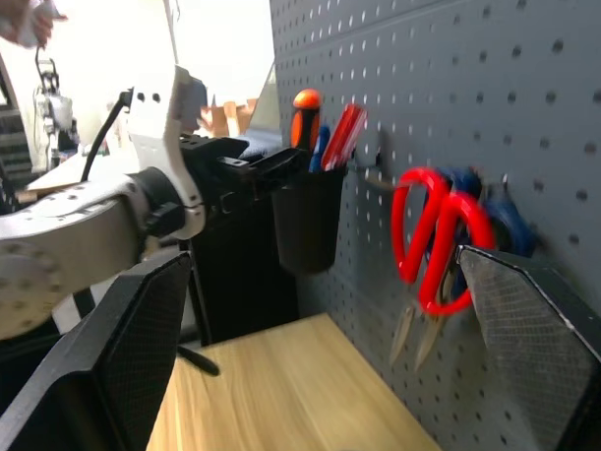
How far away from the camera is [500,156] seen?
240mm

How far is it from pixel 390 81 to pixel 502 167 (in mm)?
138

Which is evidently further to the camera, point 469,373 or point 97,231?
point 469,373

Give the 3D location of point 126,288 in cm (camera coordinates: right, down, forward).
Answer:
(-3.5, 1.3, 7.7)

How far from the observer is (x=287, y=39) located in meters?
0.545

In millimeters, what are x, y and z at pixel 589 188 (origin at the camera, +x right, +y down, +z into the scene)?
(144, -18, 196)

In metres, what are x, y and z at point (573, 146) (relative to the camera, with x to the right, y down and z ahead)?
(0.139, -0.040, 0.200)

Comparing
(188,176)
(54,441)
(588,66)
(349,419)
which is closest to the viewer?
(54,441)

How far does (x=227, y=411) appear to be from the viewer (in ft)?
1.468

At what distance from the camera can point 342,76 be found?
1.351 feet

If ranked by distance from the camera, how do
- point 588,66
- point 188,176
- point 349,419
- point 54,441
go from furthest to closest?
point 349,419
point 188,176
point 588,66
point 54,441

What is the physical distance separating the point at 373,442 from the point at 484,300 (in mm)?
354

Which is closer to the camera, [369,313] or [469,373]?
[469,373]

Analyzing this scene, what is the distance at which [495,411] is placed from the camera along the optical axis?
0.292 m

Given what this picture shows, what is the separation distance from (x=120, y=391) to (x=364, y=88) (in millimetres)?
361

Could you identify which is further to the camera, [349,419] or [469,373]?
[349,419]

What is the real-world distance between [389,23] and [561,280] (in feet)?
1.004

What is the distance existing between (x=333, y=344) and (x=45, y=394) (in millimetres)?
513

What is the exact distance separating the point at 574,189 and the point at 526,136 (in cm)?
4.0

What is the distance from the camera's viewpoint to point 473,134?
25.8 cm

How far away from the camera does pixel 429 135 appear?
0.299 metres

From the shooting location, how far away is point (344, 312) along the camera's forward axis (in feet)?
1.805

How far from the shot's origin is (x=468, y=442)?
1.080ft
